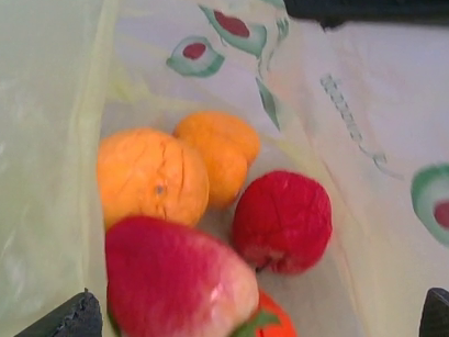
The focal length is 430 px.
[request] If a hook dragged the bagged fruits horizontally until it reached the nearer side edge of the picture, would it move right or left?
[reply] Left
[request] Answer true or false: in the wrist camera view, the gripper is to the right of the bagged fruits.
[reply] True
